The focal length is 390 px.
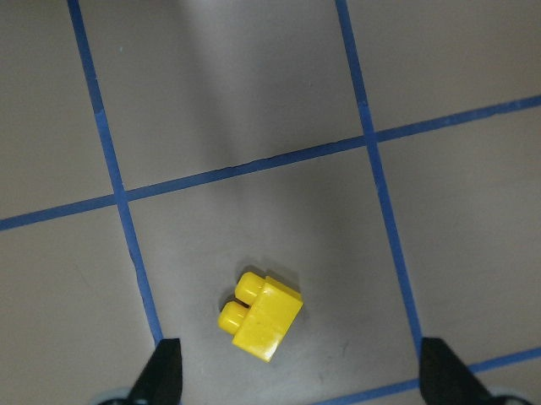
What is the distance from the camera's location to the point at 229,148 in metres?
0.362

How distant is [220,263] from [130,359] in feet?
0.411

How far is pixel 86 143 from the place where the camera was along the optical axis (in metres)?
0.360

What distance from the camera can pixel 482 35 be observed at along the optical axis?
0.361m

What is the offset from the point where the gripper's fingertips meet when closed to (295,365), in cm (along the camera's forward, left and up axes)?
(21.2, -0.9, -9.6)

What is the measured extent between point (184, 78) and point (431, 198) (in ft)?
0.835

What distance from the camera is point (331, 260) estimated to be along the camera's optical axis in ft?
1.209

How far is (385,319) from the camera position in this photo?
372 millimetres

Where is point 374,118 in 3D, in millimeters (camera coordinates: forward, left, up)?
(363, -95, 79)

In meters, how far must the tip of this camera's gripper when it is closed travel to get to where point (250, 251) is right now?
0.210

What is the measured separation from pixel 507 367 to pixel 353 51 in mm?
334

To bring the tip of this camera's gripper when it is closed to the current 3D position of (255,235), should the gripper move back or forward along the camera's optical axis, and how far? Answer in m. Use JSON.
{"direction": "forward", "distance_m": 0.206}

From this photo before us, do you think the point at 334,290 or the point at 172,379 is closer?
the point at 172,379

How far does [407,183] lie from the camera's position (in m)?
0.366

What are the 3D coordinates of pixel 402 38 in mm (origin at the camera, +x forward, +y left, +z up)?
(360, -119, 153)

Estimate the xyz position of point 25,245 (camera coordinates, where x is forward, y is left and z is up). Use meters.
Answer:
(0.363, 0.229, -0.038)

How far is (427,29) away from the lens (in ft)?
1.180

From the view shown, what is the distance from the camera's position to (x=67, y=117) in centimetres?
35.8

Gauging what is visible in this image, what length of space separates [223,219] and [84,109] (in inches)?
6.38

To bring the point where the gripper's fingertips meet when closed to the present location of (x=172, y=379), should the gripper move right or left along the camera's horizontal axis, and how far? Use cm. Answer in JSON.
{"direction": "left", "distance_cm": 4.6}

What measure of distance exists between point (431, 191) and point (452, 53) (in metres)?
0.128

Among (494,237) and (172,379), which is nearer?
(172,379)

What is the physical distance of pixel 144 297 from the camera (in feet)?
1.205

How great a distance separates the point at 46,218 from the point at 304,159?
24.6cm

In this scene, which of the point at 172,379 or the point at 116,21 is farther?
the point at 116,21
